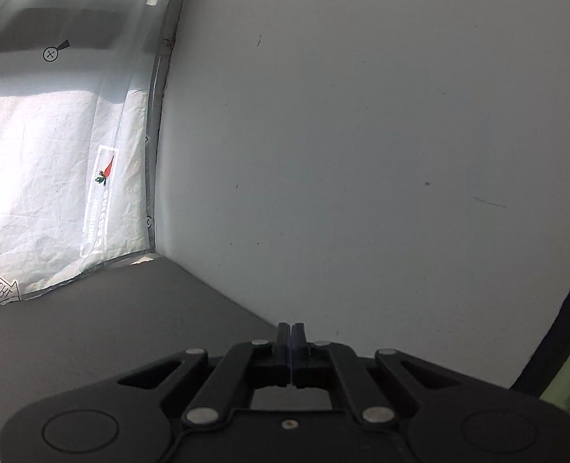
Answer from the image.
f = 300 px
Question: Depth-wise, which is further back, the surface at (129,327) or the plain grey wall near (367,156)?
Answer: surface at (129,327)

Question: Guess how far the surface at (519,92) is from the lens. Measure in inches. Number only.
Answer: 7.8

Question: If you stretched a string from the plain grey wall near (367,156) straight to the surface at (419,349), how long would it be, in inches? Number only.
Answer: 9.5

